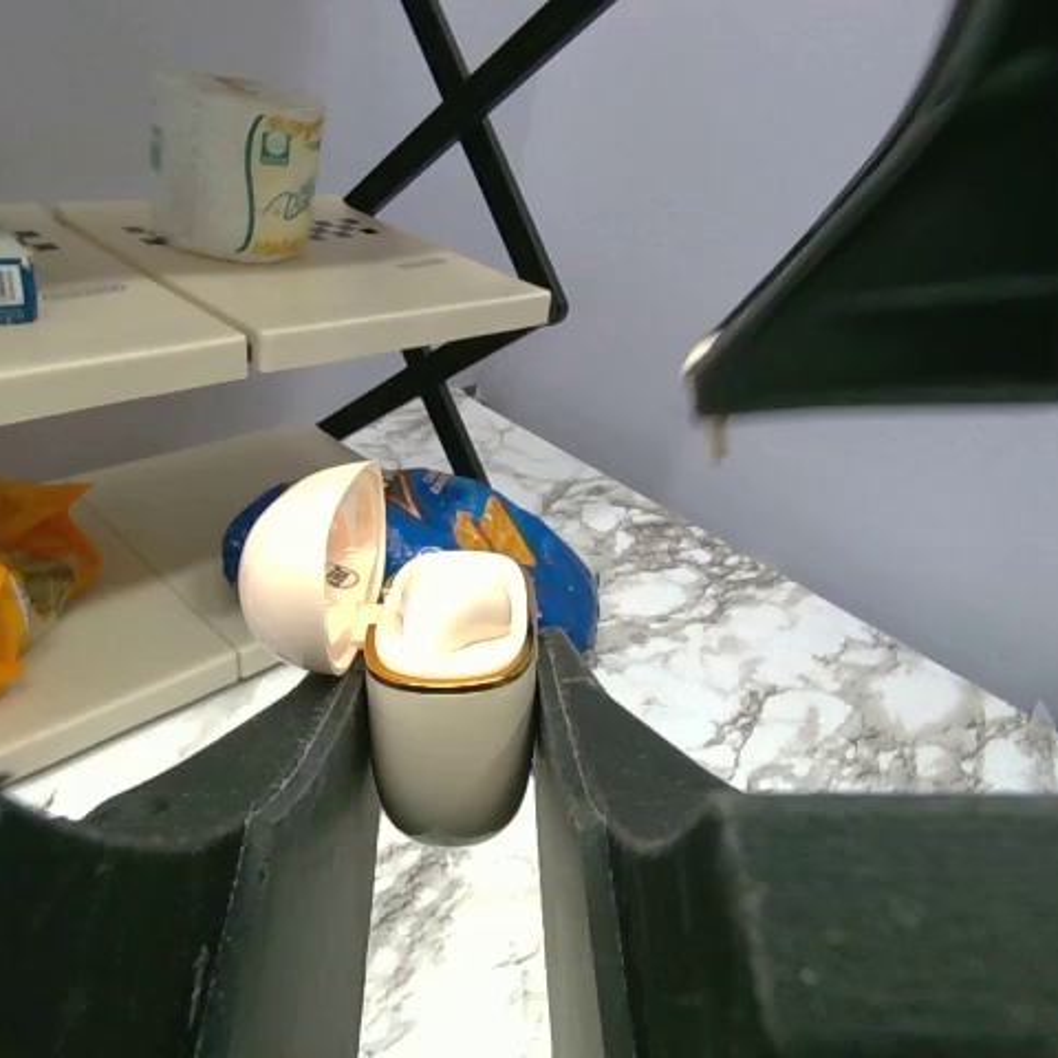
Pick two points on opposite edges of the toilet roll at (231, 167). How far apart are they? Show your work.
True span ≈ 9.7 cm
Edge pixels: (153, 159), (315, 177)
Span in pixels = √((315 - 153)² + (177 - 159)²) = 163 px
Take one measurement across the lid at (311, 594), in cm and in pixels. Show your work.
True span ≈ 2.7 cm
Edge pixels: (311, 474), (311, 671)
Span in pixels = 671 - 474 = 197 px
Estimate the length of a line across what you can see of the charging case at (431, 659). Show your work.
True span ≈ 5.0 cm
Edge pixels: (300, 482), (524, 785)
Span in pixels = √((524 - 300)² + (785 - 482)²) = 377 px
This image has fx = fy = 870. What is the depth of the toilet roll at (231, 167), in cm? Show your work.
Distance = focal length · true span / span in pixels = 870 · 9.7 / 163 = 51.8 cm
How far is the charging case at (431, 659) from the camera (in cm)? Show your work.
Distance = focal length · true span / span in pixels = 870 · 5.0 / 377 = 11.5 cm
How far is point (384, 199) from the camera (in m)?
0.68
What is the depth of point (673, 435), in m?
0.88
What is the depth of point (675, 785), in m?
0.08
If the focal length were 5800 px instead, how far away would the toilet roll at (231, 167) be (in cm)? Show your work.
Distance = focal length · true span / span in pixels = 5800 · 9.7 / 163 = 345.2 cm
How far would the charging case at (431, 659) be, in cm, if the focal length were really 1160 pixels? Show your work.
Distance = focal length · true span / span in pixels = 1160 · 5.0 / 377 = 15.4 cm
